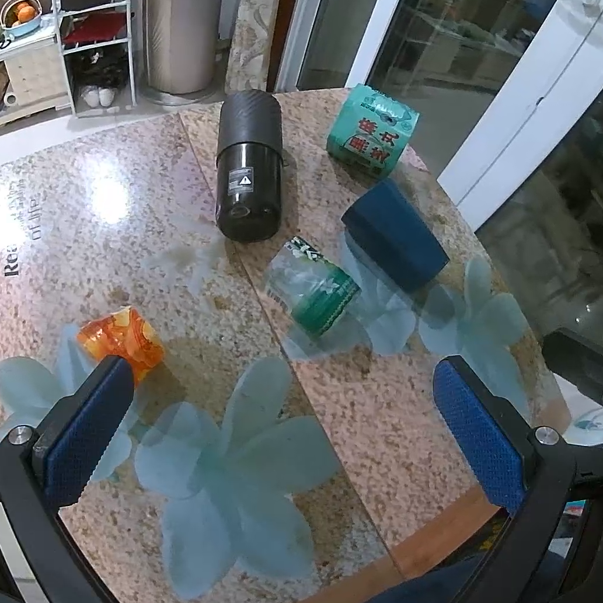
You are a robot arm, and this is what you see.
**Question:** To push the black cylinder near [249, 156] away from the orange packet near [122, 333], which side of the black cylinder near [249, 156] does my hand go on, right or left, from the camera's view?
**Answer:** left

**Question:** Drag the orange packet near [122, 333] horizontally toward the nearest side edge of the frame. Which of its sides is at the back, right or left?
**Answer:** right

